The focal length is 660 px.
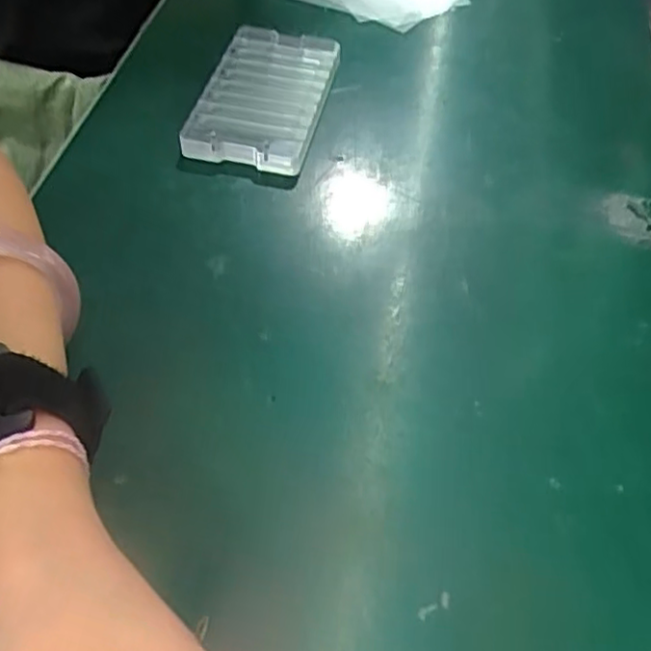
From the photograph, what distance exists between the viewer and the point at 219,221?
37.2 cm

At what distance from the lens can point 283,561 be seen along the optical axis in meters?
0.24

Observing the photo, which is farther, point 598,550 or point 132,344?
point 132,344

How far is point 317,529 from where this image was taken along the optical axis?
25.2 cm

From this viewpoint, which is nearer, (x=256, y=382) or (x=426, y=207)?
(x=256, y=382)

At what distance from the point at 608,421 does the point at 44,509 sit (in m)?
0.22

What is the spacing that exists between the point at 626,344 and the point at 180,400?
0.20 m

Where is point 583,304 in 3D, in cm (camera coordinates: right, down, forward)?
(12.6, -1.0, 32.4)

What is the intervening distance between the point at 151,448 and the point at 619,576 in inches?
7.33

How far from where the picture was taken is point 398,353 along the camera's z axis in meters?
0.30

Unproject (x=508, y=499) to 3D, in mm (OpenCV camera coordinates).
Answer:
(72, 69, 262)

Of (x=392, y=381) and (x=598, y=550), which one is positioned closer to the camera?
(x=598, y=550)

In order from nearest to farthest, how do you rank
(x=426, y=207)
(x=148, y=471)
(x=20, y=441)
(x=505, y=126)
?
(x=20, y=441) → (x=148, y=471) → (x=426, y=207) → (x=505, y=126)

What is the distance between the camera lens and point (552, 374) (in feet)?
0.98

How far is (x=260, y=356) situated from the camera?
30.4cm

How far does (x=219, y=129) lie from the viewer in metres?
0.41

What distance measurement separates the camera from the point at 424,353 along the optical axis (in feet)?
1.00

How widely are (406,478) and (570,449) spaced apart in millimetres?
71

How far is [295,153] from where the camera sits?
1.299 ft

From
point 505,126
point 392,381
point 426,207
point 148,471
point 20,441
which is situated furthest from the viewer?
point 505,126

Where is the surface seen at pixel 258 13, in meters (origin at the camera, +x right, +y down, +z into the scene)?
(-0.063, -0.294, 0.625)

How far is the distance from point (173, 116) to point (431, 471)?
11.99 inches

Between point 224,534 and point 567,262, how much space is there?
22.0 cm
